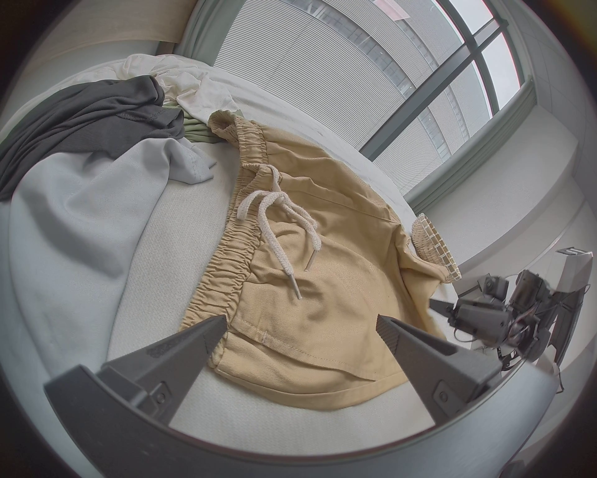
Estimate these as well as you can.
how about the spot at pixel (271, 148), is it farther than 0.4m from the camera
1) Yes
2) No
2
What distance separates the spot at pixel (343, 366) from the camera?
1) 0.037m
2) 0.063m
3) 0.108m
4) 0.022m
3
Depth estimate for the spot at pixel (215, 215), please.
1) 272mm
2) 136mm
2
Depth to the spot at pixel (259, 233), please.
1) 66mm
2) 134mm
2
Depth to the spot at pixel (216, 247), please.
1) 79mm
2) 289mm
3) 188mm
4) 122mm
4
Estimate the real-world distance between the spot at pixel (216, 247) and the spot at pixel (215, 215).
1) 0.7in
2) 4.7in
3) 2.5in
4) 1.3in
4
